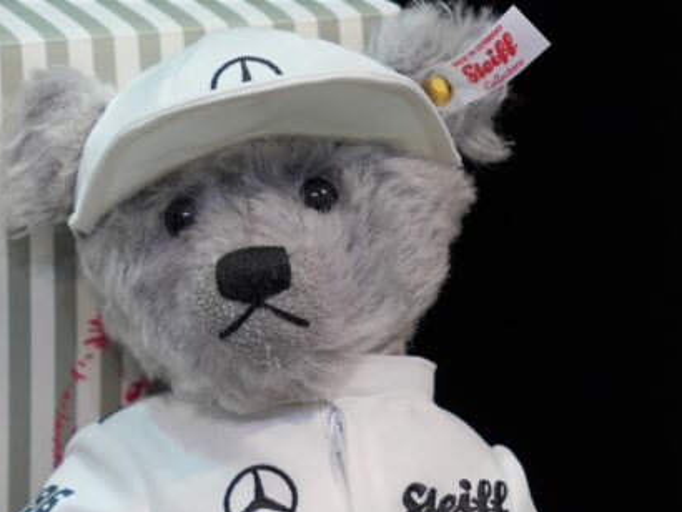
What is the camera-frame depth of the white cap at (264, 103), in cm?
87.0
